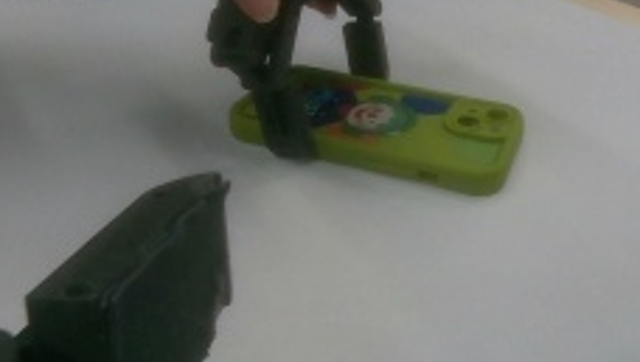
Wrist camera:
1. Which is at less depth: the spot at column 444, row 332 or the spot at column 91, row 102?
The spot at column 444, row 332
2. Which is at less depth: the spot at column 442, row 9 or the spot at column 282, row 237?
The spot at column 282, row 237
3. Which is at less depth: the spot at column 37, row 63 or the spot at column 133, row 133?
The spot at column 133, row 133
4. The spot at column 293, row 136 — depth? A rough figure will do.
30 cm
5. How far are the spot at column 444, row 332 and the spot at column 442, row 9 from each other? A rough figure will do.
34 cm
6. Please estimate how far the spot at column 37, row 63 lies from the spot at column 282, row 237. A rough figure will do.
24 cm
